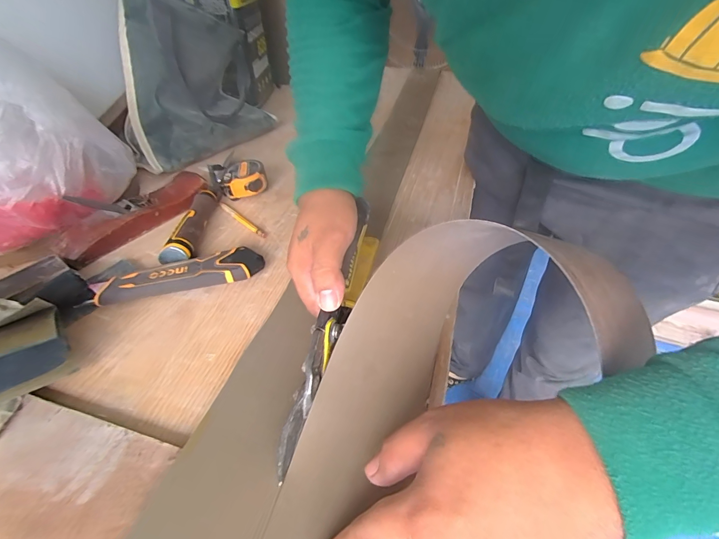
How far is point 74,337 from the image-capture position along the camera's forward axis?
0.332 m

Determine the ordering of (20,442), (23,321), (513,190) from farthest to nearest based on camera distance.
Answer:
(513,190), (23,321), (20,442)

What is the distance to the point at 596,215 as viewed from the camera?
0.395 meters

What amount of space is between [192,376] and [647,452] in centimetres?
31.3

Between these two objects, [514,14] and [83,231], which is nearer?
[514,14]

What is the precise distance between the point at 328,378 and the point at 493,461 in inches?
5.27

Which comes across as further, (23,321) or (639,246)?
(639,246)

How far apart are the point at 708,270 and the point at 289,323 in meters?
0.432

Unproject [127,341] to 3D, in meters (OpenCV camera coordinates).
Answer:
(-0.225, 0.070, 0.332)

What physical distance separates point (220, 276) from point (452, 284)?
0.798ft

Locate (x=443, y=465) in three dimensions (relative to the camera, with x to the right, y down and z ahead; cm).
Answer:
(4.1, 9.5, 16.7)

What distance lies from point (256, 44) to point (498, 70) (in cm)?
69.1

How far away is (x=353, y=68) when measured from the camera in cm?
32.0

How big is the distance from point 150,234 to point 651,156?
54.0 cm

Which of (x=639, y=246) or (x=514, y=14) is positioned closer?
(x=514, y=14)

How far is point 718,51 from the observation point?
13.9cm

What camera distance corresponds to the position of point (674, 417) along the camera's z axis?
14.1 centimetres

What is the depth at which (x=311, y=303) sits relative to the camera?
0.312 m

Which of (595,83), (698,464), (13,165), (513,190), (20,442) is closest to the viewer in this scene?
(698,464)

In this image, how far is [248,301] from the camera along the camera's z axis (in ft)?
1.207

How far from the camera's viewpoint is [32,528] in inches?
8.52

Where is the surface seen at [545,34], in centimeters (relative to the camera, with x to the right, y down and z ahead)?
(9.8, -12.4, 18.1)

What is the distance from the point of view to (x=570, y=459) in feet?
0.491
